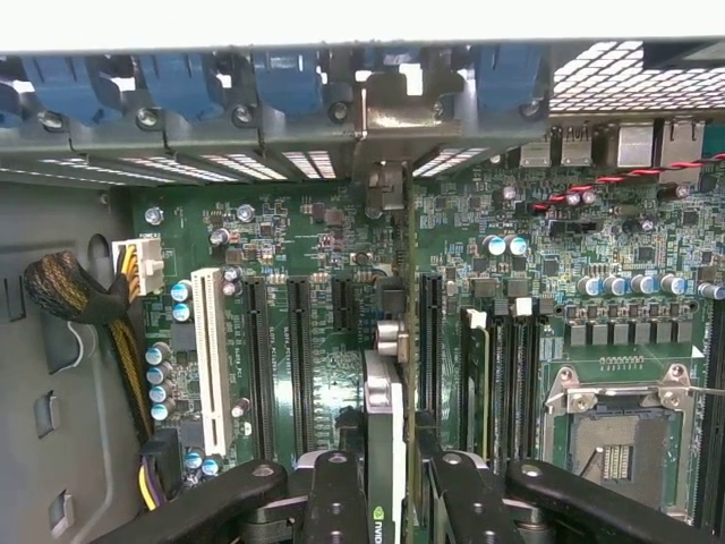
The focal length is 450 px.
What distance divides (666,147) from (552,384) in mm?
117

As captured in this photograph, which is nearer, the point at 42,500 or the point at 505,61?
the point at 505,61

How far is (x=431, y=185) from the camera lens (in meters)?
0.206

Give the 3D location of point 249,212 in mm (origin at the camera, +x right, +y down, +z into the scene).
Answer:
(-52, -30, 206)

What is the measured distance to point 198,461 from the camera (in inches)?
8.50

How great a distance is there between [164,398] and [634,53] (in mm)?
222

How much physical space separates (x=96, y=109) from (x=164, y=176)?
0.078 m

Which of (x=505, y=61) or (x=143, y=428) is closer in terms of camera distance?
(x=505, y=61)

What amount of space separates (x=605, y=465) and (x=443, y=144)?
0.669 feet

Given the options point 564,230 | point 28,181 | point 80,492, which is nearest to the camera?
point 28,181

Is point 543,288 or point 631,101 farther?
point 543,288

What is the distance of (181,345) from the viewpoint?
0.686 ft

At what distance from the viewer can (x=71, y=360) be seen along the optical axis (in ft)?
0.549

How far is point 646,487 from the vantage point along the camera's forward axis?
22.8 centimetres

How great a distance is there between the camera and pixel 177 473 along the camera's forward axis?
0.213 meters

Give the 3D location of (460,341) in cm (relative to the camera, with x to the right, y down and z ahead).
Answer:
(4.8, 3.1, 21.5)

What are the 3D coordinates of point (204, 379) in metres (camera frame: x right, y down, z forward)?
(-0.072, 0.046, 0.203)

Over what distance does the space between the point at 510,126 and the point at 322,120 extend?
41 mm

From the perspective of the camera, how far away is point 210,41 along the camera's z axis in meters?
0.054

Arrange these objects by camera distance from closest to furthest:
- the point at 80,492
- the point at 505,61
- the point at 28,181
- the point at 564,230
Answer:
the point at 505,61
the point at 28,181
the point at 80,492
the point at 564,230

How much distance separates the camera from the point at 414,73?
9.4cm

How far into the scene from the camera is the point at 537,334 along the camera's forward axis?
0.215 metres

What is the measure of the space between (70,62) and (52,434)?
5.40 inches
